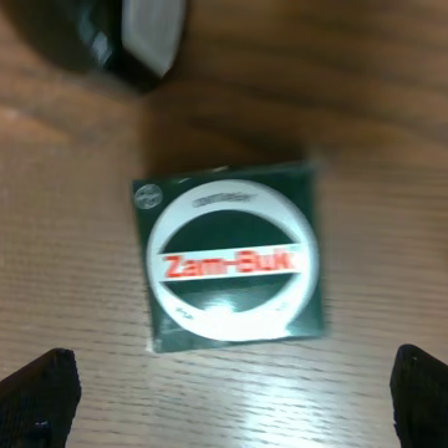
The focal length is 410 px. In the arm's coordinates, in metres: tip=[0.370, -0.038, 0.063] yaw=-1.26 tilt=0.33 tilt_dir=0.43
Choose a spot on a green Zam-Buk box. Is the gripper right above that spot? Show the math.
Green Zam-Buk box: pixel (225, 219)
Spot straight below the gripper: (227, 303)
Offset right in the picture ≈ 0.000 m
Offset up in the picture ≈ 0.029 m
Picture right, in the arm's axes = (cos(yaw), sin(yaw)) = (cos(-1.26), sin(-1.26)) = (0.306, -0.952)
Picture up, in the arm's axes = (-sin(yaw), cos(yaw)) = (0.952, 0.306)
Move = offset right * picture right + offset up * picture up = 0.000 * (0.306, -0.952) + 0.029 * (0.952, 0.306) = (0.028, 0.009) m
Target = tip + move = (0.370, -0.038) + (0.028, 0.009) = (0.398, -0.029) m
Length of the move = sqrt(0.028^2 + 0.009^2) = 0.029 m
Lined up (within 0.02 m)? 0.029 >= 0.02, so no
